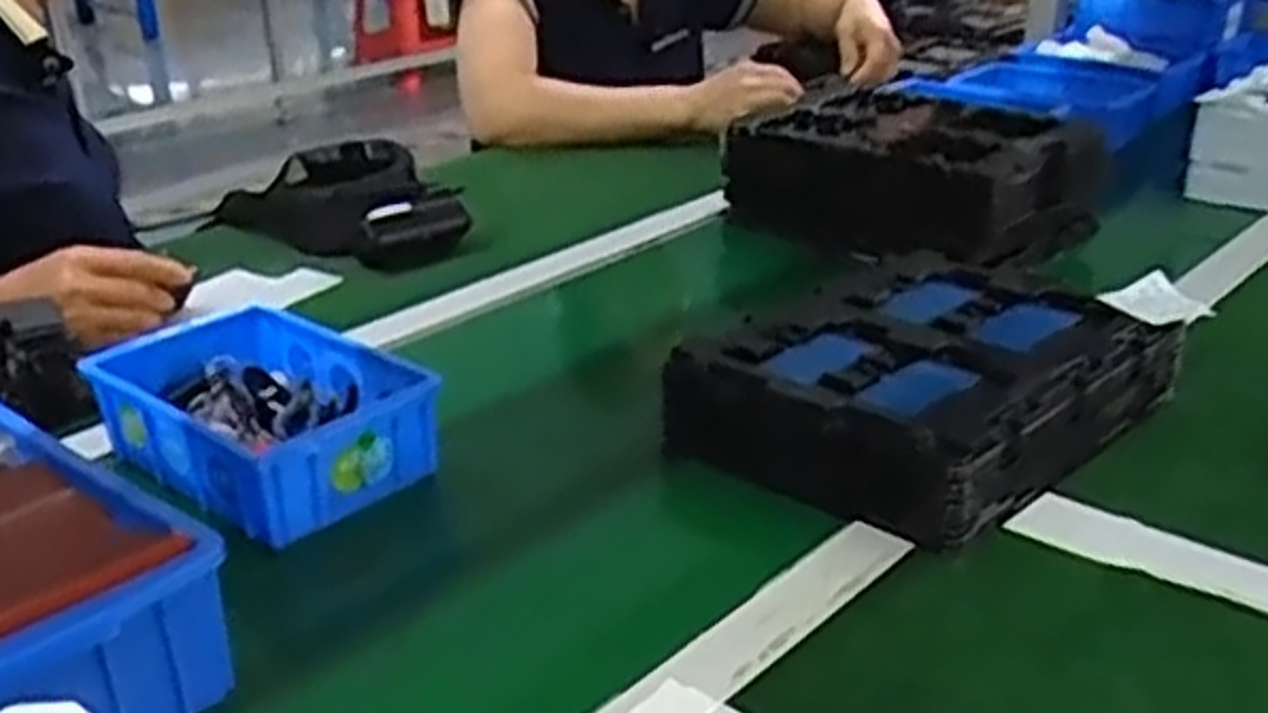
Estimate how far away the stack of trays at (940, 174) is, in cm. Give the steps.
Edge pixels: (722, 147), (1097, 205)
Actual span ≈ 36.0 cm
Span in pixels = √((1097 - 722)² + (205 - 147)²) = 379 px
Focal length ≈ 1290 px
Depth = focal length × actual span / span in pixels = 1290 × 36.0 / 379 = 122.5 cm
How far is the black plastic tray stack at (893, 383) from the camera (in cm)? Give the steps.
Edge pixels: (667, 447), (1185, 327)
Actual span ≈ 34.1 cm
Span in pixels = √((1185 - 667)² + (447 - 327)²) = 532 px
Depth = focal length × actual span / span in pixels = 1290 × 34.1 / 532 = 82.7 cm
